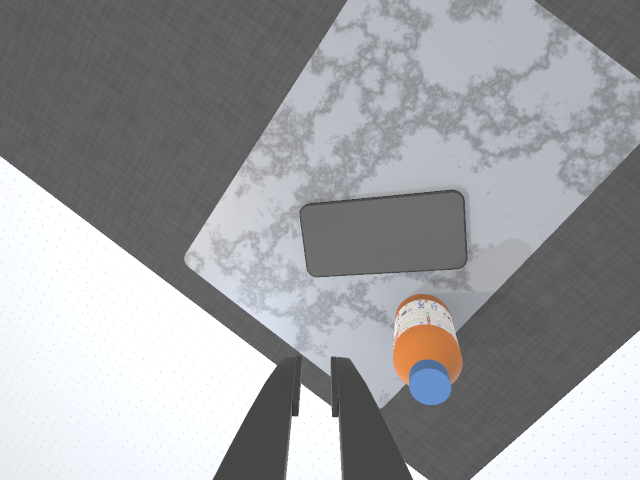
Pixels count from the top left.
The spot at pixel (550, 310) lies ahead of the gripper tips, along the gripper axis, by 220 mm.
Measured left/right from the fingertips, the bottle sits 83 mm right.
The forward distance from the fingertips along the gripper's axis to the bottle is 148 mm.
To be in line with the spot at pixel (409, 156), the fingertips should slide 83 mm right.
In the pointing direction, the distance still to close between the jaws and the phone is 246 mm.
